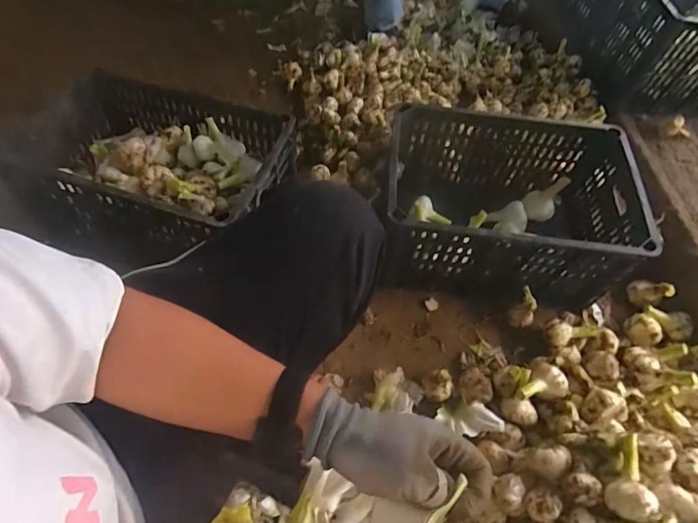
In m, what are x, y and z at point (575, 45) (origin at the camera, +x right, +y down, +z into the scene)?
(0.717, -0.685, 1.304)

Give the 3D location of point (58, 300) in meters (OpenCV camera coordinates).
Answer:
(-0.187, 0.025, 0.264)

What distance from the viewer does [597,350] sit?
0.76 m

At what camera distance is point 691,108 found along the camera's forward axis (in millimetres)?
1083

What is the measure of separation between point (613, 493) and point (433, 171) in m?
0.69

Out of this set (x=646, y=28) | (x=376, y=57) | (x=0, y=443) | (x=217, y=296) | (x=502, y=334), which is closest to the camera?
(x=0, y=443)

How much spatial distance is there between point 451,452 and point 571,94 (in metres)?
1.16

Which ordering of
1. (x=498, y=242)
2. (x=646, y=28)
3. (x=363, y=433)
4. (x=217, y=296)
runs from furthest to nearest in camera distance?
(x=646, y=28), (x=498, y=242), (x=217, y=296), (x=363, y=433)

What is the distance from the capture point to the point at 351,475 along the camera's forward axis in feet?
0.96

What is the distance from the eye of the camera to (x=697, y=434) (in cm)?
64.0

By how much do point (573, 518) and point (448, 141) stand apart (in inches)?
27.63

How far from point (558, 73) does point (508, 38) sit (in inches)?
16.84

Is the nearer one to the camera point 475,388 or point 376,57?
point 475,388

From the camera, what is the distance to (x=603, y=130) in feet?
2.66

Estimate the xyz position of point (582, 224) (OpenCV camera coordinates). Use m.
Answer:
(0.507, -0.081, 0.893)

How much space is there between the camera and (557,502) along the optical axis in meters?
0.57

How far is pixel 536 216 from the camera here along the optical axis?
922 mm

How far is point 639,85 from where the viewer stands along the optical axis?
1036mm

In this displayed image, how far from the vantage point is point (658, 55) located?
96.7cm

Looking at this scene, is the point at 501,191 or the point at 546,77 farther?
the point at 546,77

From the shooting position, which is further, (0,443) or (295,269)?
(295,269)

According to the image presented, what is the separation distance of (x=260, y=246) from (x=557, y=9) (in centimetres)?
155.1

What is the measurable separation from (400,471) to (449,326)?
0.57m
